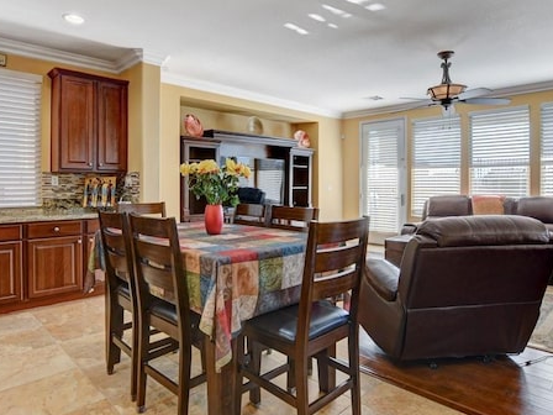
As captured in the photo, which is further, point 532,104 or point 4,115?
point 532,104

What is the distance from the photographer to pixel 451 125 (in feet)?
21.3

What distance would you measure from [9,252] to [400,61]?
4534 millimetres

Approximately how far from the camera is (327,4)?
120 inches

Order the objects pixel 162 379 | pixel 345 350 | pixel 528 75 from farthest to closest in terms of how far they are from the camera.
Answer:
pixel 528 75 → pixel 345 350 → pixel 162 379

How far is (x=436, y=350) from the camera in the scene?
245 cm

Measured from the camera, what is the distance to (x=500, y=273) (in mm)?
2297

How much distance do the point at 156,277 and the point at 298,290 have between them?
0.70 metres

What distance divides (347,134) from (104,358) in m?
6.37

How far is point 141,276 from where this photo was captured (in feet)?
6.55

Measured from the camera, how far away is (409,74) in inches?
200

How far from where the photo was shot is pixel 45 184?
4174 mm

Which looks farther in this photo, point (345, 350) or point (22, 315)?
point (22, 315)

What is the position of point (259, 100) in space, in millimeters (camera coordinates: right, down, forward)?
(-270, -1737, 6219)

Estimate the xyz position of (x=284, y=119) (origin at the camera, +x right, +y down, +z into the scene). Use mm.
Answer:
(149, -1641, 7111)

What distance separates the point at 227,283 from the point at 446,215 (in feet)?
17.0

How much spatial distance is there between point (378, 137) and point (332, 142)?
900 millimetres

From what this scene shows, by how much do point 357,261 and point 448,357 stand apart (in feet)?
4.44

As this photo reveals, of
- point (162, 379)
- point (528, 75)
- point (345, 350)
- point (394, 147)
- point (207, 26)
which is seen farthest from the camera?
point (394, 147)

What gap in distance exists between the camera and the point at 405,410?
207 centimetres

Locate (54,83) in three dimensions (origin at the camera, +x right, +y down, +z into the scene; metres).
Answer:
(-2.33, -1.31, 4.04)

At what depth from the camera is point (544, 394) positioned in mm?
2205

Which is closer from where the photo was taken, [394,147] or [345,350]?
[345,350]
